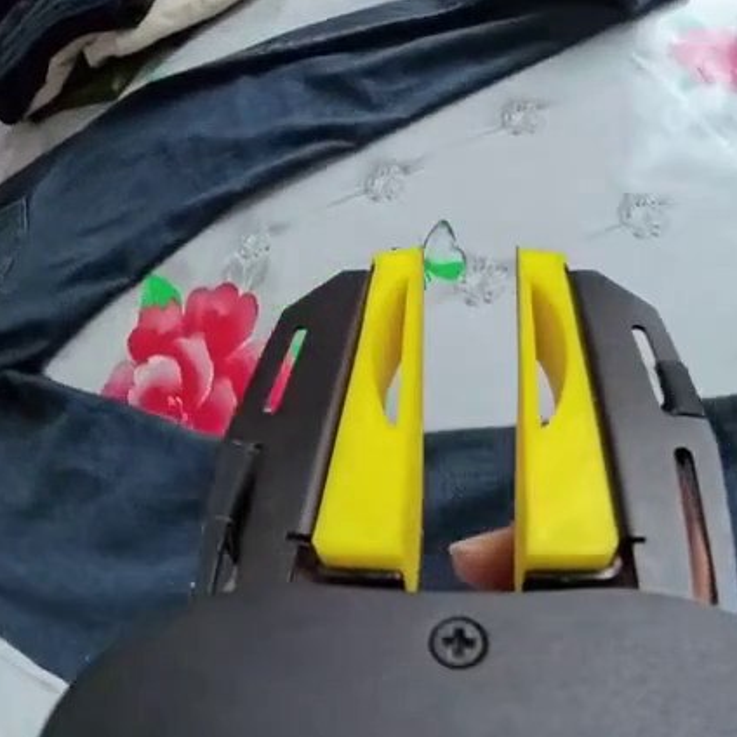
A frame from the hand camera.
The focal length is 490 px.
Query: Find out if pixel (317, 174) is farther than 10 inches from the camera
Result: Yes
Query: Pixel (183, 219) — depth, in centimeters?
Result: 46.7 centimeters
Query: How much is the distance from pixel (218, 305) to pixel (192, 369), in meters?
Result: 0.061 meters
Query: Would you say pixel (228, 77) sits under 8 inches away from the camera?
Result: No
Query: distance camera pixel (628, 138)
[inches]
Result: 12.4 inches
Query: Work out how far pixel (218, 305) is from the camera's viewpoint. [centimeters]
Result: 43.2 centimeters
